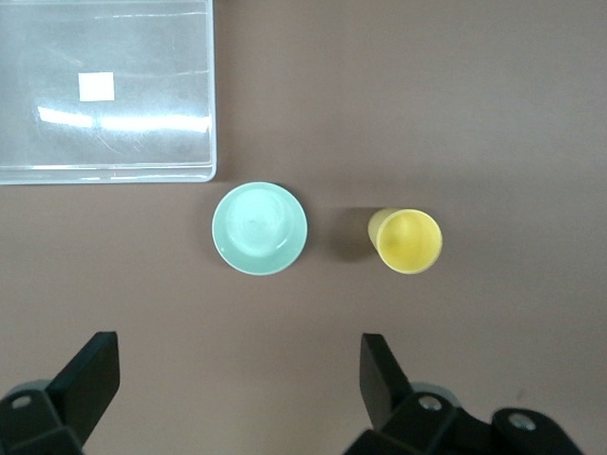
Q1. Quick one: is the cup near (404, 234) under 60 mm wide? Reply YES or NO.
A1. NO

